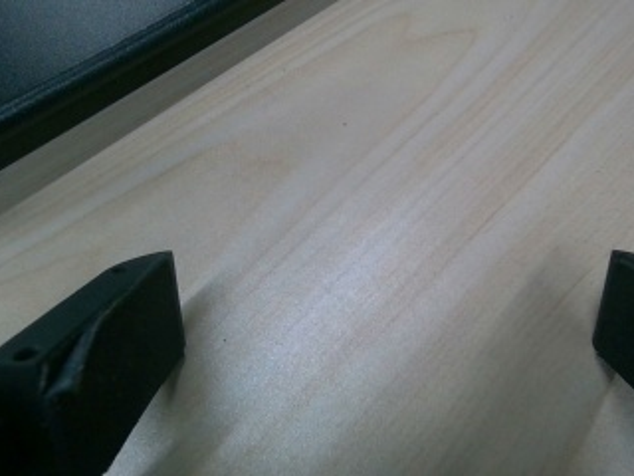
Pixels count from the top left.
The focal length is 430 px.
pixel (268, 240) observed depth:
11 cm
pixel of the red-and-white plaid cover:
not in the image
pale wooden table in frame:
YES
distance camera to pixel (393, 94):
14 cm
